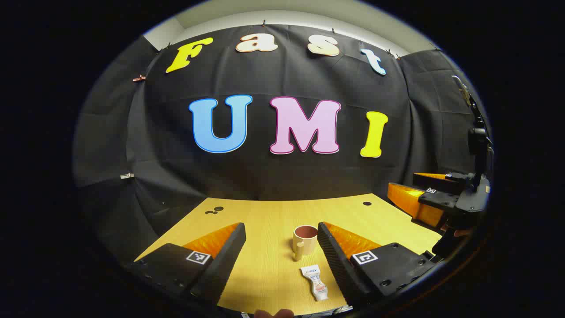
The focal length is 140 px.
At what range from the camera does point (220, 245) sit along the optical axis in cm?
9.0

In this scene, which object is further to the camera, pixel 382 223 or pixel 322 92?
pixel 322 92

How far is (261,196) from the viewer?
745 millimetres

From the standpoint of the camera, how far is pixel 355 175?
73.9cm

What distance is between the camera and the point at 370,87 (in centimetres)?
56.8

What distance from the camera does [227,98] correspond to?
56.6 centimetres

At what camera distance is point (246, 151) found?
2.176ft

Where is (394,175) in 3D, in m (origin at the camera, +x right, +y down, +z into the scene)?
(0.783, 0.095, 0.748)

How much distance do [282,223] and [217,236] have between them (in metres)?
0.504

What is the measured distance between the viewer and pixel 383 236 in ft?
1.256

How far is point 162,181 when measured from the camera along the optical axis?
622mm

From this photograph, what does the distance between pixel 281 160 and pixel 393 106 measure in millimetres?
805

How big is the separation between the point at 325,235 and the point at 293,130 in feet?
1.924

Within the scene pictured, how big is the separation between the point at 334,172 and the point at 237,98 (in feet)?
2.132

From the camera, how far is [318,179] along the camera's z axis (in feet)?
2.421

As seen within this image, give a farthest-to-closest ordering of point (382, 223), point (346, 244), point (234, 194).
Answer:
1. point (234, 194)
2. point (382, 223)
3. point (346, 244)

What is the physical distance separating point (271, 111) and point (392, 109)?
745 mm

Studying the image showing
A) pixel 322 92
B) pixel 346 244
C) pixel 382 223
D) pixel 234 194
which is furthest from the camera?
pixel 234 194

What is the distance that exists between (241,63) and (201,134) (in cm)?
44.4

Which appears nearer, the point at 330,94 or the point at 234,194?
the point at 330,94

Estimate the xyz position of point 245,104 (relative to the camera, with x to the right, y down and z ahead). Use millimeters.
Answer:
(-163, -304, 583)

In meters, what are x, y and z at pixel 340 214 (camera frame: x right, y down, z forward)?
(0.290, 0.283, 0.602)
